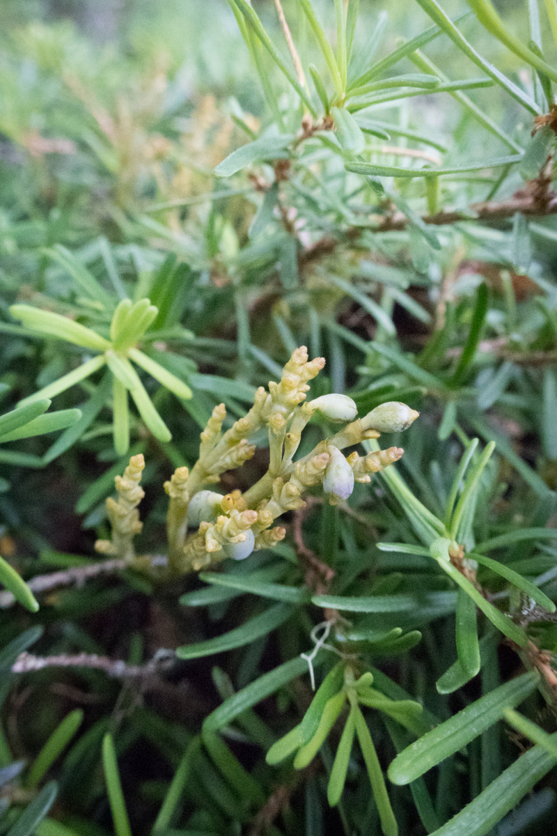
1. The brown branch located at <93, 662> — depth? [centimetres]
About 6.5 cm
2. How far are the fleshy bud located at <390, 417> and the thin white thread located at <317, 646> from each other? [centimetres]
About 2.3 cm
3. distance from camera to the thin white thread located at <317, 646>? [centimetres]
About 5.4 cm
